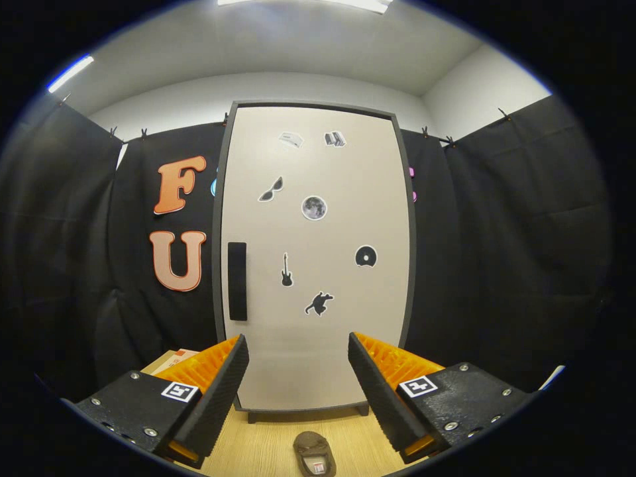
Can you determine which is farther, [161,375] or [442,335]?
[442,335]

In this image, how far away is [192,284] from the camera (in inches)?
31.94

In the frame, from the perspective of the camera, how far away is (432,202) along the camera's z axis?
3.649ft

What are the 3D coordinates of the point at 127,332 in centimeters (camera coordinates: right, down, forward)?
(-99.5, 56.7, 70.4)

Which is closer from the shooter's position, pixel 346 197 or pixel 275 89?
pixel 346 197

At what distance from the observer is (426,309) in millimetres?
1071

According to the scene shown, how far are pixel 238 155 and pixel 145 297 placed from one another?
98.5 centimetres

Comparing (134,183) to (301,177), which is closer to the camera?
(301,177)

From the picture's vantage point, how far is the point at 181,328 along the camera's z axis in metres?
0.80

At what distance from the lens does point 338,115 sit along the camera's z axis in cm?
38.9

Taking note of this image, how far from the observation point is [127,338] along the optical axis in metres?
0.69

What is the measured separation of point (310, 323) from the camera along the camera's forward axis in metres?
0.36

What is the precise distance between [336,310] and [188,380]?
322 millimetres

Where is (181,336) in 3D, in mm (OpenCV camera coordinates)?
(-654, 549, 797)

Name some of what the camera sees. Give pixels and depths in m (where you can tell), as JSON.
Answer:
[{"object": "disc", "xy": [366, 256], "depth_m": 0.383}, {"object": "cat", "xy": [318, 303], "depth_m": 0.364}, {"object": "small square marker", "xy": [179, 391], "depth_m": 0.053}, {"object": "cardboard box", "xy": [174, 360]}, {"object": "pale wooden floor", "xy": [262, 444]}, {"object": "shoe cabinet", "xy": [315, 265], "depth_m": 0.367}]

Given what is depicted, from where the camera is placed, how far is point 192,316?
80.7 cm

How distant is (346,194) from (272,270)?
201 millimetres

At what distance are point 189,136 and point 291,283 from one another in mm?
1016
